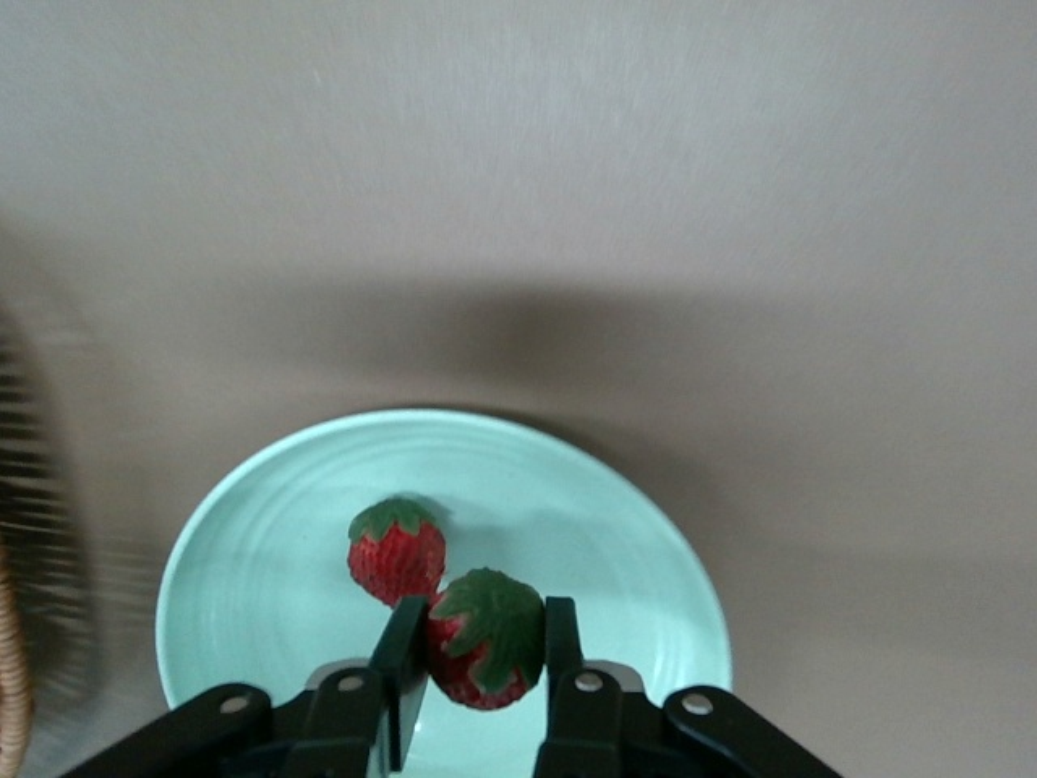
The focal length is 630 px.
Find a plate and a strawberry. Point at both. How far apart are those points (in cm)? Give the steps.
Plate: pixel (261, 603), depth ≈ 23.3 cm
Strawberry: pixel (397, 547), depth ≈ 19.7 cm
Difference in the image plane ≈ 6.6 cm
Depth difference = 23.3 − 19.7 = 3.6 cm
Straight-line distance = √(difference in the image plane² + depth difference²) = √(6.6² + 3.6²) = 7.5 cm
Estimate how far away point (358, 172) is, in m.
0.193
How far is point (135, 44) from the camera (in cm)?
18.7
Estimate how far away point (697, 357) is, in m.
0.201
